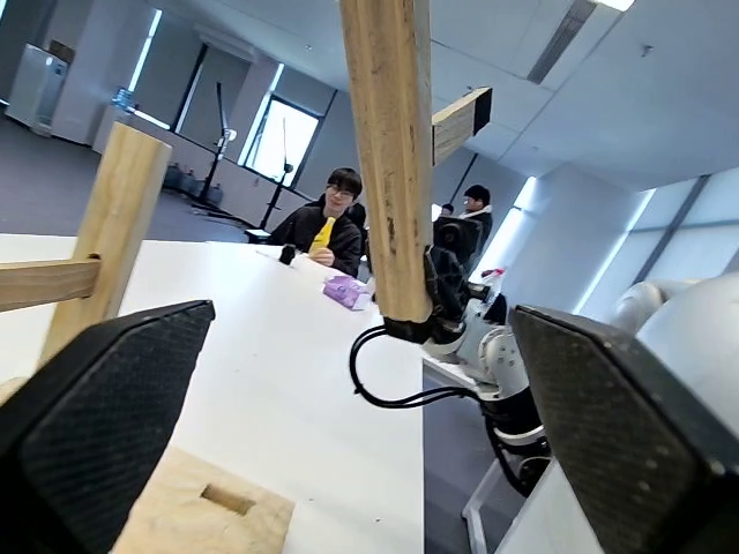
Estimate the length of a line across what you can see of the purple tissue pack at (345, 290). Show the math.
True size ≈ 14.1 cm
Edge pixels: (327, 281), (368, 302)
Apparent size = √((368 − 327)² + (302 − 281)²) = 46 px
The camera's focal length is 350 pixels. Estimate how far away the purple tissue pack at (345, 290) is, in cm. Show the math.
Distance from the camera = focal length × true size ÷ apparent size = 350 × 14.1 ÷ 46 = 107.3 cm
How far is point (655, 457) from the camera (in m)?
0.052
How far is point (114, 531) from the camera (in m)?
0.065
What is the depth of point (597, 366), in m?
0.063
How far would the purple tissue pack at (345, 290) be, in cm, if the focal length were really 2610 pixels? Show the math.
Distance from the camera = focal length × true size ÷ apparent size = 2610 × 14.1 ÷ 46 = 800.0 cm
